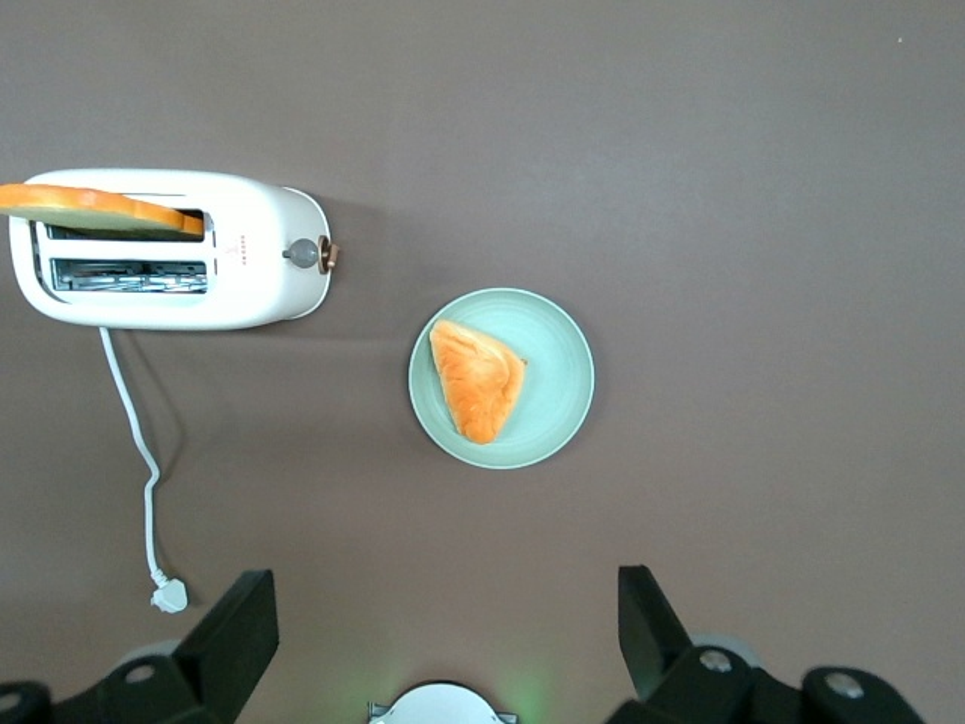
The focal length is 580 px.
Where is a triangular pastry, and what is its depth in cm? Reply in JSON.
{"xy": [480, 373], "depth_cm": 59.9}
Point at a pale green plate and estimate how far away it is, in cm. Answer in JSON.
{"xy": [523, 320], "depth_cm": 62.9}
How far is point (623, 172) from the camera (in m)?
0.61
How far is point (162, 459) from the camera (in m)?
0.66
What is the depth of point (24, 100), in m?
0.60
